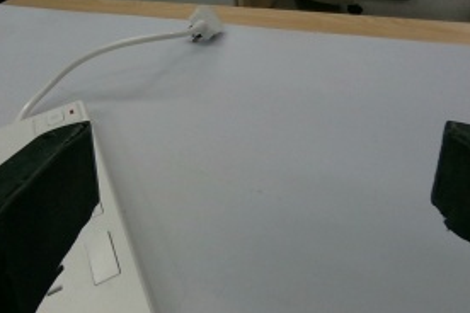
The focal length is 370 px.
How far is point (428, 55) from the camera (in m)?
0.356
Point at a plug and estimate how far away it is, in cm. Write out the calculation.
Position in the image: (205, 21)
Edge pixels: (203, 5), (209, 40)
Size in pixels = sqrt((209 - 203)**2 + (40 - 5)**2) = 36 px
Physical size ~ 4.1 cm
Distance = focal length * physical size / size in pixels = 370 * 4.1 / 36 = 42.1 cm
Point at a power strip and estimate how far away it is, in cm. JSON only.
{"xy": [97, 286], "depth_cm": 18.6}
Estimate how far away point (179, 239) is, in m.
0.229
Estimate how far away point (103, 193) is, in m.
0.234
